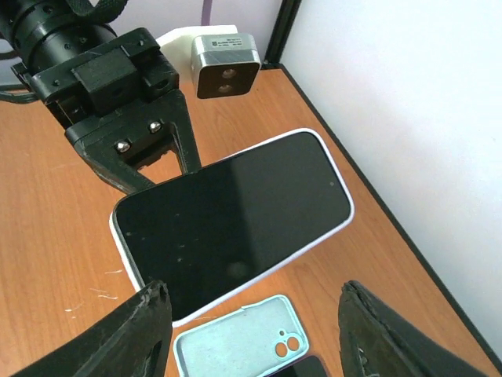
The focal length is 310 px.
1. What distance is the phone at 209,231 from the robot's fingertips?
A: 3.2 in B: 1.5 in
A: 3.2 in
2. Estimate the straight-line distance from the gripper tips to the light-blue case at 234,345.
A: 7.7 in B: 11.8 in
B: 11.8 in
